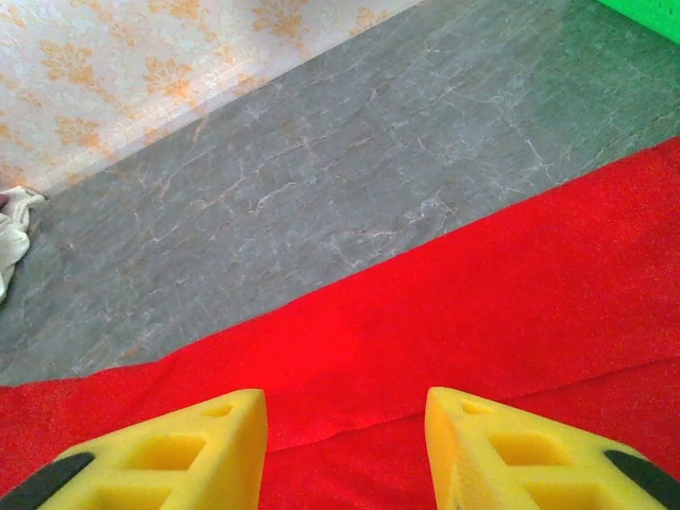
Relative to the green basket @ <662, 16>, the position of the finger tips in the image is lower.
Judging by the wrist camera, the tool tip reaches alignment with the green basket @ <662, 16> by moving up.
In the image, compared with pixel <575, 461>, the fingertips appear higher.
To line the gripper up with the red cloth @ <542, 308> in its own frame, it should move 9.8 centimetres to the right and 4.3 centimetres down.
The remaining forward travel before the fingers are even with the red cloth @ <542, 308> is 10.3 centimetres.
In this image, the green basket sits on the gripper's right.
